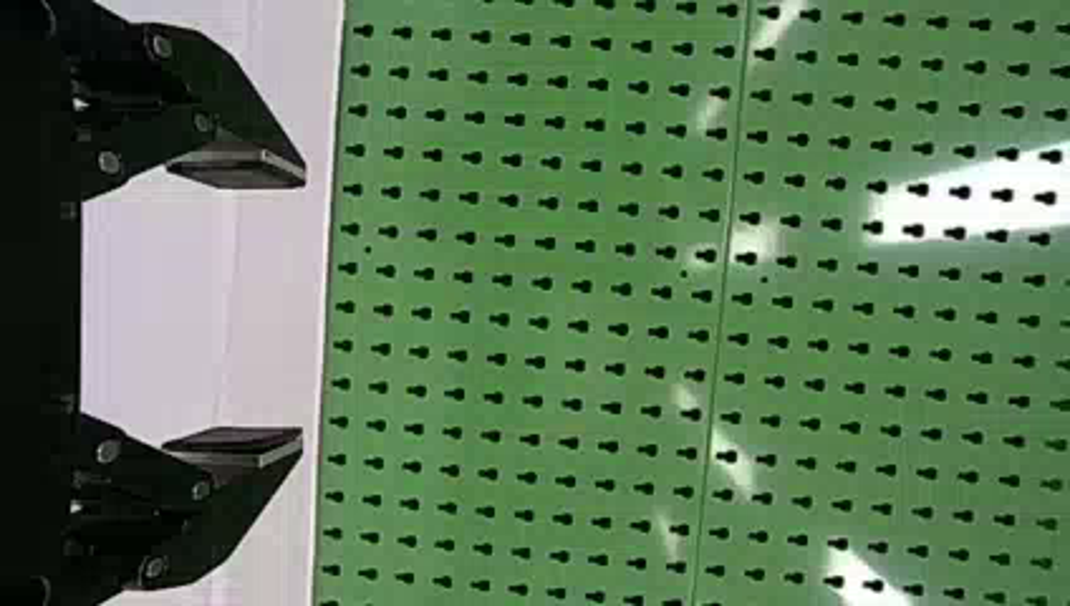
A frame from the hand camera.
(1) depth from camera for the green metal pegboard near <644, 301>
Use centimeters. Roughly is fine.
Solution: approx. 68 cm
